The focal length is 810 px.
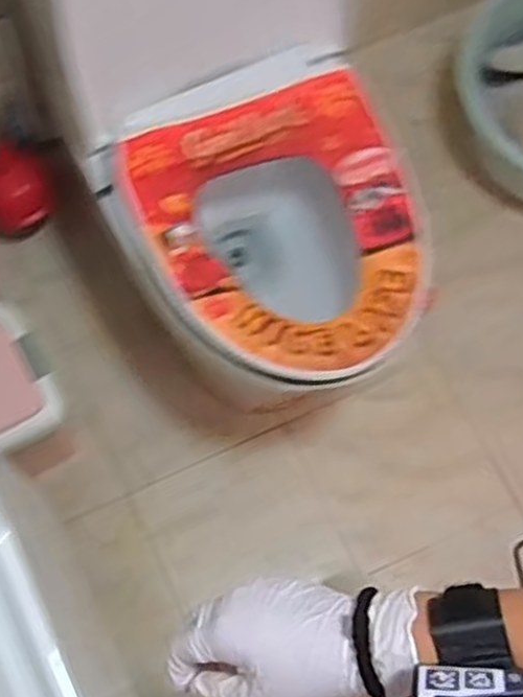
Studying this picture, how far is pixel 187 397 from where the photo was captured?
1493 mm

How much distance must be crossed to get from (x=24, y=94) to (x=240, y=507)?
0.771 meters

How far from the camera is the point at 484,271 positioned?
1515 millimetres

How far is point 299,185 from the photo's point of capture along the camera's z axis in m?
1.257

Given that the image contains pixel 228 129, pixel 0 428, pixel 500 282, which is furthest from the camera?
pixel 500 282

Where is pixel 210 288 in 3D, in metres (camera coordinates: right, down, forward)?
(-0.068, -0.070, 1.061)

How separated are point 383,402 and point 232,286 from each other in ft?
1.596

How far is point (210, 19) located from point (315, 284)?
40.4cm

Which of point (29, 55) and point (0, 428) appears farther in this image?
point (29, 55)

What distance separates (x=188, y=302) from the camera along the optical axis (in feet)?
3.479

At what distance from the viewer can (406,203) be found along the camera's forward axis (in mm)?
1121

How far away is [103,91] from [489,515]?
898mm

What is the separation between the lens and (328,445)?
4.619 feet

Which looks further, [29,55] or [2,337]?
[29,55]

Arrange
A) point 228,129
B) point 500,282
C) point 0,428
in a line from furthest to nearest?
1. point 500,282
2. point 228,129
3. point 0,428

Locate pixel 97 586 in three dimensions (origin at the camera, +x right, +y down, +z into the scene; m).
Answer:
(-0.283, 0.413, 1.333)

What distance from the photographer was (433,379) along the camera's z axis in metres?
1.468

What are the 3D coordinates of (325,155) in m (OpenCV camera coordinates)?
(0.081, -0.248, 1.144)

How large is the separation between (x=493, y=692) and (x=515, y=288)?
123.5 centimetres

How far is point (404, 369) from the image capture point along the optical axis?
146.6 centimetres

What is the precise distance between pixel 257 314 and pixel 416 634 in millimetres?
675

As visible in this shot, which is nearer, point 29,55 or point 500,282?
point 29,55

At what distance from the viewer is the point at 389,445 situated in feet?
4.659
